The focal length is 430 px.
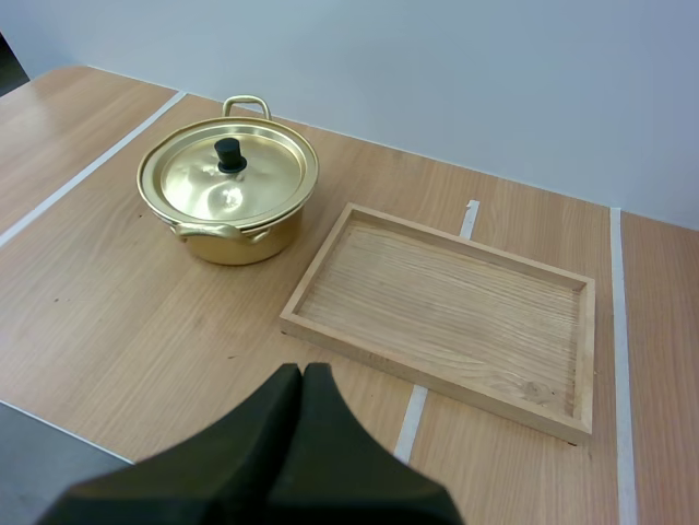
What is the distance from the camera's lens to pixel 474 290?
0.412m

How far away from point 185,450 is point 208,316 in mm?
339

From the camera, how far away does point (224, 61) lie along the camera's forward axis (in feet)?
1.843

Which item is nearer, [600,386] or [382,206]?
[600,386]

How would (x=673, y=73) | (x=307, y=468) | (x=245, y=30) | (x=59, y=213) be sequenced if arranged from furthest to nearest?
(x=245, y=30), (x=59, y=213), (x=673, y=73), (x=307, y=468)

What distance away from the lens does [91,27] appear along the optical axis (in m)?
0.598

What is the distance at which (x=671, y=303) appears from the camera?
42.5cm

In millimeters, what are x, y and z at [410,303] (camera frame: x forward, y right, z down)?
(399, 54, 35)

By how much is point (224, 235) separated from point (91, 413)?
0.569 ft

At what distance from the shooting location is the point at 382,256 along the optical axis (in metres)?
0.434

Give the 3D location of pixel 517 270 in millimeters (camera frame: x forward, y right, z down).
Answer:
(427, 167, 4)

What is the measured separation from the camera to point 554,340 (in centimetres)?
38.1

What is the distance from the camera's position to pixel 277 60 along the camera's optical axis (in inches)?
20.91

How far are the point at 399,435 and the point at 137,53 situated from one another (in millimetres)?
623

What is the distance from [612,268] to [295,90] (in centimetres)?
43.7

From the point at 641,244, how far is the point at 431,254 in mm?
249

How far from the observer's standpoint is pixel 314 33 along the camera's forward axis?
1.601ft

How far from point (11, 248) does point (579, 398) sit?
55.0cm

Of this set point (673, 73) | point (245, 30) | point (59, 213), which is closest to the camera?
point (673, 73)

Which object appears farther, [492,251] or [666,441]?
[492,251]

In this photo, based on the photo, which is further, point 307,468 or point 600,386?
point 600,386

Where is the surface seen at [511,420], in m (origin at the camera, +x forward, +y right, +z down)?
(0.340, 0.129, 0.124)

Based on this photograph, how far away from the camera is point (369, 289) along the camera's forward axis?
407mm
